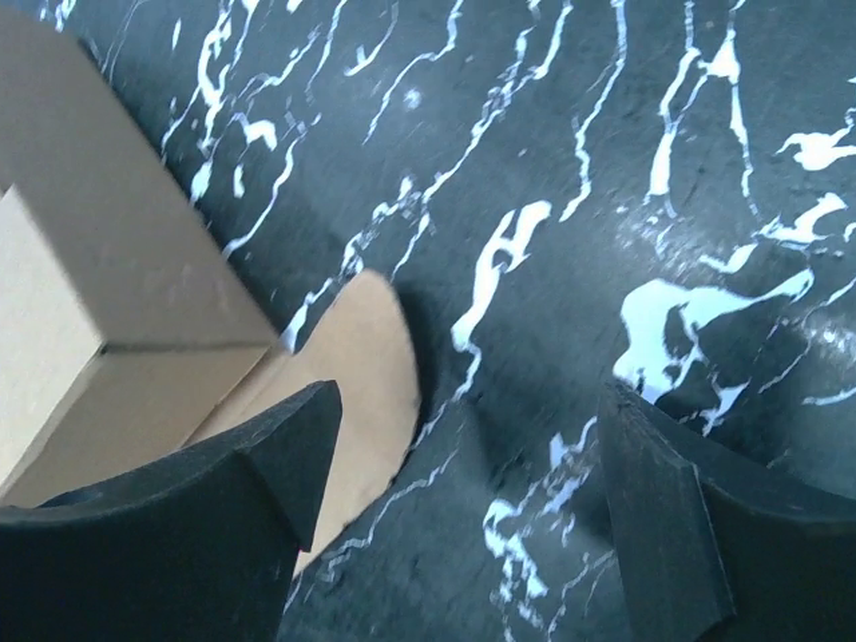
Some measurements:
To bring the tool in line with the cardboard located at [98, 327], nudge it left.
